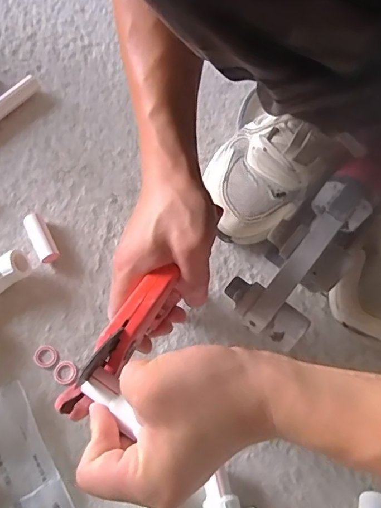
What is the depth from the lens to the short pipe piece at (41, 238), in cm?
46.7
